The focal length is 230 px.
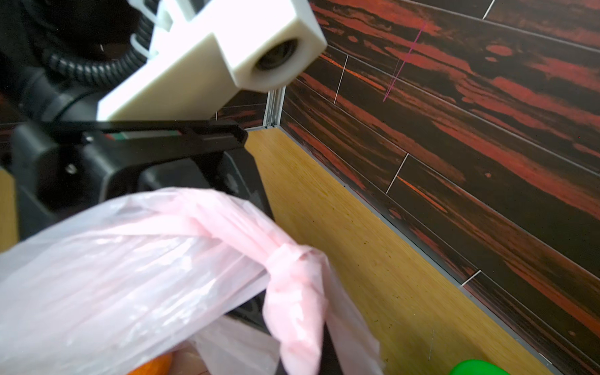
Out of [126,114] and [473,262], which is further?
[473,262]

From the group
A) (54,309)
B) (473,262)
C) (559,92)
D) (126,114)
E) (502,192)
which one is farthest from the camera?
(473,262)

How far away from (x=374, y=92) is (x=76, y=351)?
53.8cm

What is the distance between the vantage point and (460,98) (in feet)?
1.224

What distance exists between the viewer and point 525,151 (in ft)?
1.081

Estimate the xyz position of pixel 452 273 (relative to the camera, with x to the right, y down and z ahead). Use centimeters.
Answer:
(32.1, 17.0, 46.9)

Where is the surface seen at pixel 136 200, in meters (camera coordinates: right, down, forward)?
(-0.055, 0.004, 0.077)

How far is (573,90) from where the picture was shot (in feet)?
0.914

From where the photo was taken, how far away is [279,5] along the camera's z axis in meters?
0.066

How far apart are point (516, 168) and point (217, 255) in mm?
453

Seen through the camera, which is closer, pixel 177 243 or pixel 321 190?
pixel 177 243

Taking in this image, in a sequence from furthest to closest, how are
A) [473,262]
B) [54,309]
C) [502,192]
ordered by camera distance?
[473,262], [502,192], [54,309]

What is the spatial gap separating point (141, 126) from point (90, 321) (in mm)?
66

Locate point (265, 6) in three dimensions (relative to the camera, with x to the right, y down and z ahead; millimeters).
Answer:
(-10, -50, 66)

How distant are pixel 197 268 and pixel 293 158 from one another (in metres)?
0.571

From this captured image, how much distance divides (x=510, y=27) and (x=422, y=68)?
0.122m

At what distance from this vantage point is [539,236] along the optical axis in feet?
1.126

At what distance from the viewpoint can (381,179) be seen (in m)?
0.537

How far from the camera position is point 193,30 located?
0.242 ft

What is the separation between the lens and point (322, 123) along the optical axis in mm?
636

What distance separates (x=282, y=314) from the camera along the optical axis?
70 millimetres

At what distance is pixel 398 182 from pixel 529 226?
0.720 feet

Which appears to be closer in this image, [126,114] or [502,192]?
[126,114]
